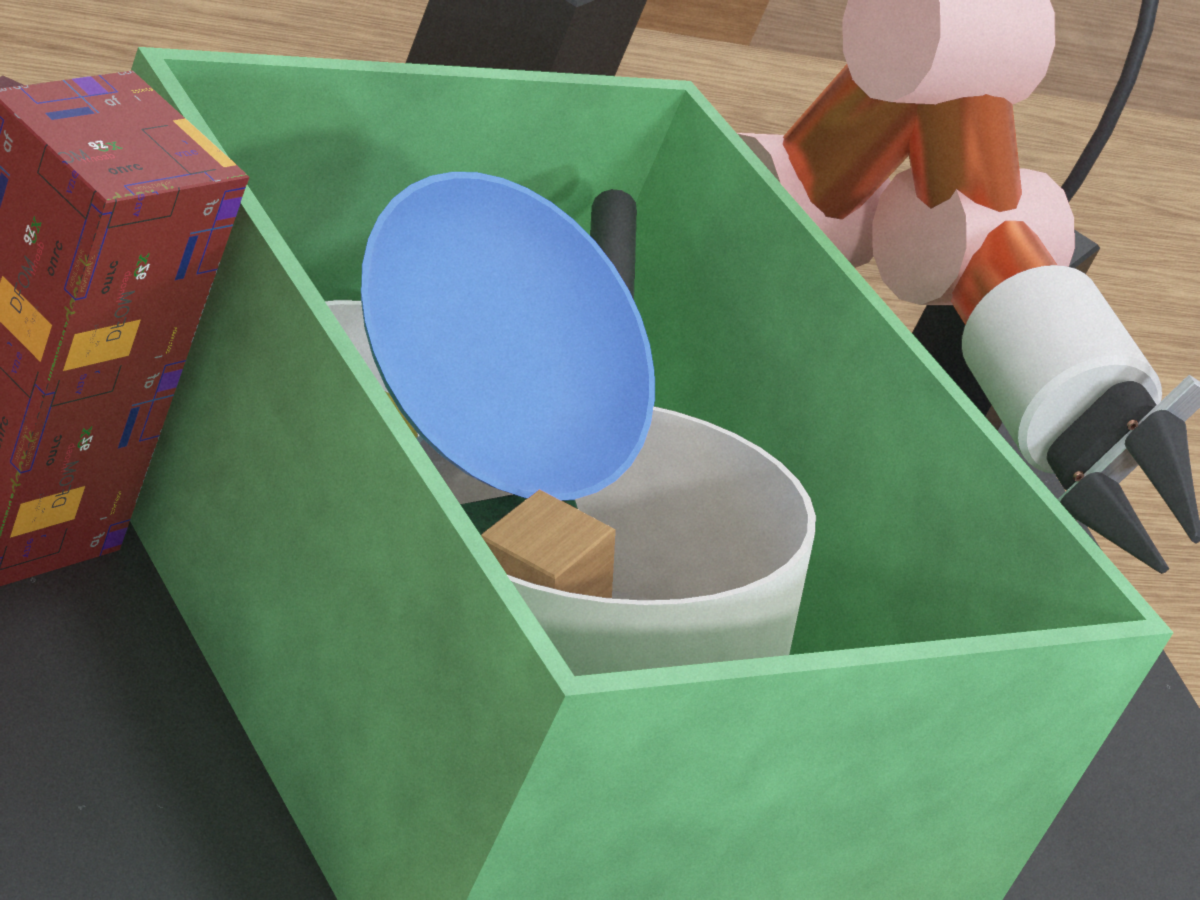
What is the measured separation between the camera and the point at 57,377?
1045 mm

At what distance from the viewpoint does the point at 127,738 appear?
1.066 m

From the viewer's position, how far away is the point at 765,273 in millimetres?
1274

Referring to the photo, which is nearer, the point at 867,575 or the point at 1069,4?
the point at 867,575

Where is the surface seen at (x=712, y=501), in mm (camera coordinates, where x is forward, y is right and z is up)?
(1160, 49, -22)

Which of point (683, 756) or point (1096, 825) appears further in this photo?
point (1096, 825)

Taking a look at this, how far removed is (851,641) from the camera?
4.042 feet

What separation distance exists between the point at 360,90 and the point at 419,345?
0.162 m

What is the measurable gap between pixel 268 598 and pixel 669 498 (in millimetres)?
193

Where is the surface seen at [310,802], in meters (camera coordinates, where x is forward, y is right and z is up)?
(1.053, -0.113, -0.138)

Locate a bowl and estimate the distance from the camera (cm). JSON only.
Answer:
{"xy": [507, 336], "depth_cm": 114.7}

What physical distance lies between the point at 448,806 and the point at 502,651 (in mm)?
70

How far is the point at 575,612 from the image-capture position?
3.327ft

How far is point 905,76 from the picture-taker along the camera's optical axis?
4.062 ft

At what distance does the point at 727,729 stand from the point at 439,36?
0.639m

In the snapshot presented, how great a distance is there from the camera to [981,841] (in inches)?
44.27

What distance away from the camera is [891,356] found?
3.950ft

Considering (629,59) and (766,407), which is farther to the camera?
(629,59)
